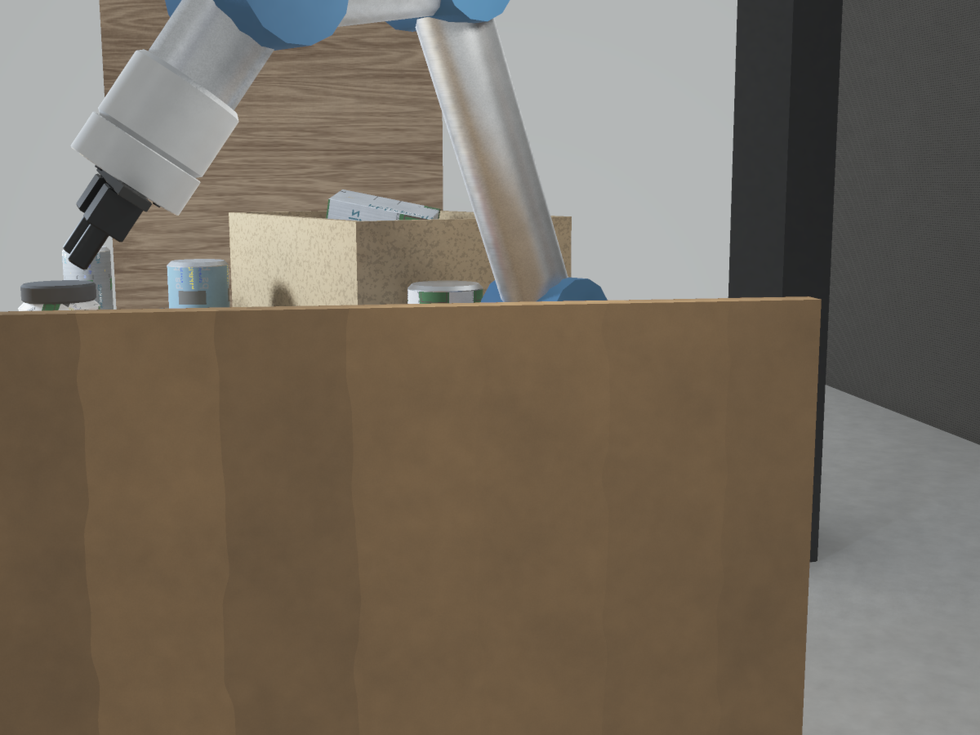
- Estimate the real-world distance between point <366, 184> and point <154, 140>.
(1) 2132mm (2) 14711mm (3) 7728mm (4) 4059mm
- 1
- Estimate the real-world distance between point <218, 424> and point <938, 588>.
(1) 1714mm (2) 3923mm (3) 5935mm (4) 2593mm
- 4
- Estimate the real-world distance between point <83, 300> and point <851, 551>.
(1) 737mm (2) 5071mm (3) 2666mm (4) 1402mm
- 3
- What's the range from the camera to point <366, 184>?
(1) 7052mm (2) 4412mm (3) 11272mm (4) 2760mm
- 4
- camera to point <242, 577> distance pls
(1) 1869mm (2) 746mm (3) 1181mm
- 2
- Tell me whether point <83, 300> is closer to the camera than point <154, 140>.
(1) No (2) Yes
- 1
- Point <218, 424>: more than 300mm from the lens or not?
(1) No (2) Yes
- 2
